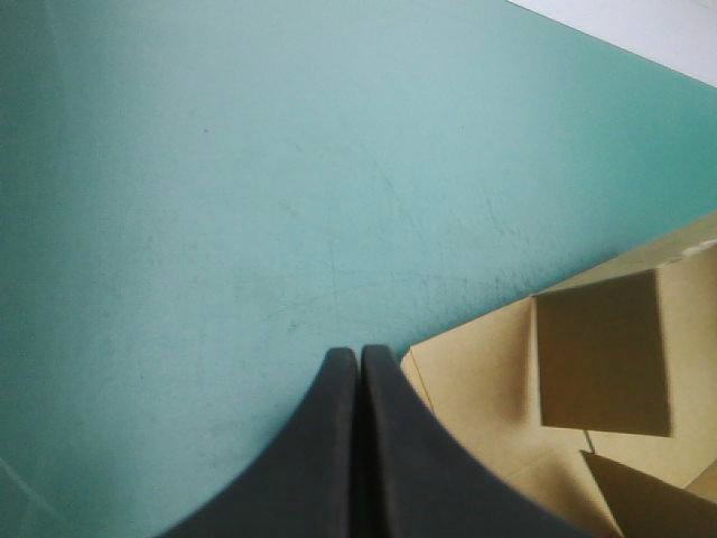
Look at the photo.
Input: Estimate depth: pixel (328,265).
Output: 383 mm
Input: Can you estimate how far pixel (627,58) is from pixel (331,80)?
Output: 444 mm
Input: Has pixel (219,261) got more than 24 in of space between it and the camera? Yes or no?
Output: No
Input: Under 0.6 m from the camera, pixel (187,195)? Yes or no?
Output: Yes
